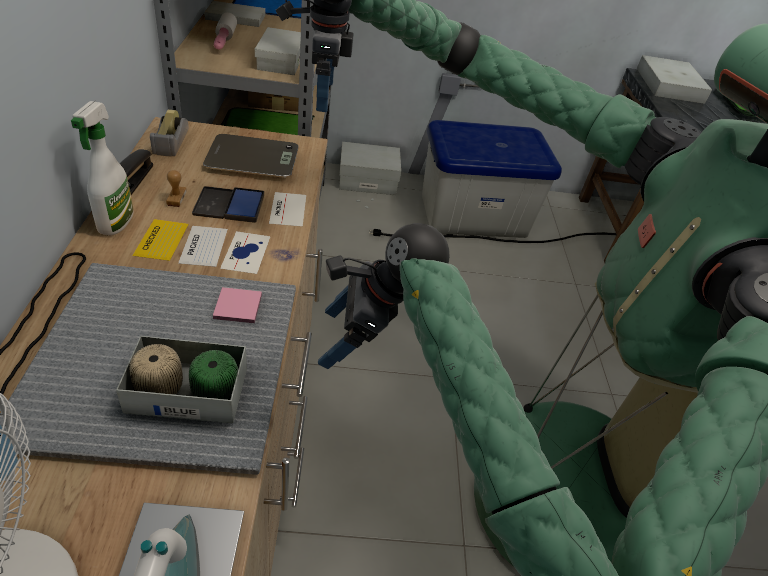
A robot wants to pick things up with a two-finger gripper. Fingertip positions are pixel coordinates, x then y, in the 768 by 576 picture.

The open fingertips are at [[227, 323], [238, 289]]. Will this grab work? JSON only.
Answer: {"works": true}

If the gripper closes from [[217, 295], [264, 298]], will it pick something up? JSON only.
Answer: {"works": true}

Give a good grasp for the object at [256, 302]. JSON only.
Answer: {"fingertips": [[214, 303], [262, 309]]}

